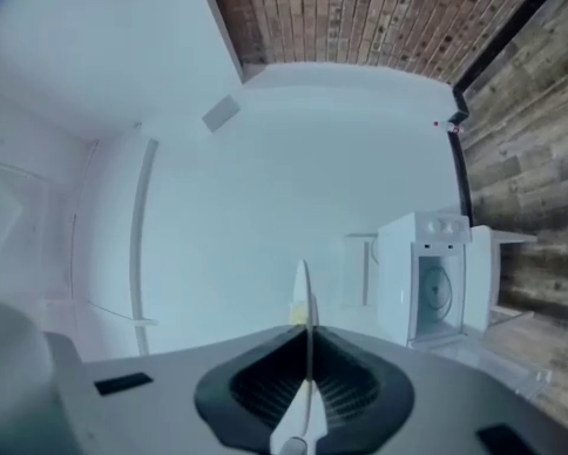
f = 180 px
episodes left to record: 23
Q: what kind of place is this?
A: Indoor room with white walls and wood-look floor
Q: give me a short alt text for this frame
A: Sideways gripper view of a white-walled room
Q: Estimate the true distance between the microwave seen at (447, 278) and pixel (178, 107). In mm, please.
A: I get 1673 mm.
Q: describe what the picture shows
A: A tilted wrist-camera view past a gripper into a mostly bare white room, with a white open-fronted appliance on a small white stand and a brick-patterned section of wall.
Q: Along the viewing direction, how far away is the microwave seen at (447, 278)? In mm, please.
A: The microwave seen at (447, 278) sits about 469 mm away.
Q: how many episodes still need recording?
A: 23 episodes
Q: Quick one: depth of pixel (408, 160)? In mm, please.
A: Depth: 826 mm.
